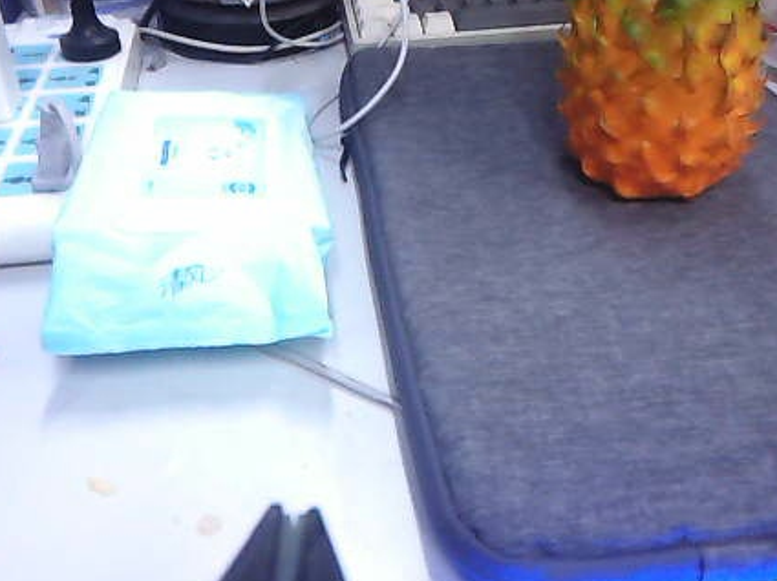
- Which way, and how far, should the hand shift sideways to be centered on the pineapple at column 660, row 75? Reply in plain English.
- Seen from the wrist camera, the pineapple at column 660, row 75 is offset from the fingertips by 139 mm to the right.
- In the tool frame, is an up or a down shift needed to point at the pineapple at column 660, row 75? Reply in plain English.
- In gripper coordinates, pointing straight at the pineapple at column 660, row 75 requires the gripper to move down.
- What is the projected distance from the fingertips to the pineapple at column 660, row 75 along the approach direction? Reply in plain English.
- The fingertips would draw even with the pineapple at column 660, row 75 after a forward move of 298 mm.
